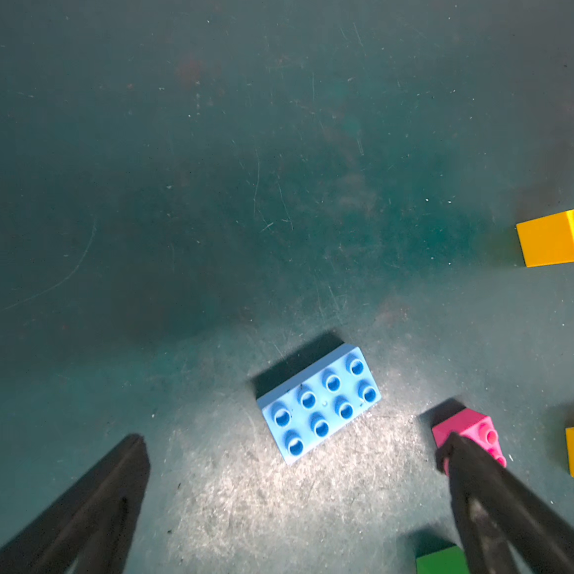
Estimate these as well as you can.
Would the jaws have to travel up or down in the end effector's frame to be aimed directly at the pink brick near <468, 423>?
In the gripper's frame, the vertical direction toward the pink brick near <468, 423> is down.
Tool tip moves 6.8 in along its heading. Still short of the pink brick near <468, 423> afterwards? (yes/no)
No
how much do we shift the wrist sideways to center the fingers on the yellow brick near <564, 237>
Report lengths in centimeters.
17.4 cm right to line up with the yellow brick near <564, 237>.
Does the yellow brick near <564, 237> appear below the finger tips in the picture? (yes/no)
No.
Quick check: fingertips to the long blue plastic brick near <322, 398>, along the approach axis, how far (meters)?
0.068 m from the fingertips.
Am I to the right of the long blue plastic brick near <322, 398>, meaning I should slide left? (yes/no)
No
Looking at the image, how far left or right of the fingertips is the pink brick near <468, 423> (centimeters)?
Around 10.5 cm right.
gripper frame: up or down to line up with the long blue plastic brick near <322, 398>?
For pointing at the long blue plastic brick near <322, 398>, the required vertical shift in the end effector's frame is down.
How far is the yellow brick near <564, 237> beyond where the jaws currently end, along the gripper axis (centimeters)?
About 14.1 cm, forward only.
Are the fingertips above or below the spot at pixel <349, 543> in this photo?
The fingertips appear above the spot at pixel <349, 543> in the photo.
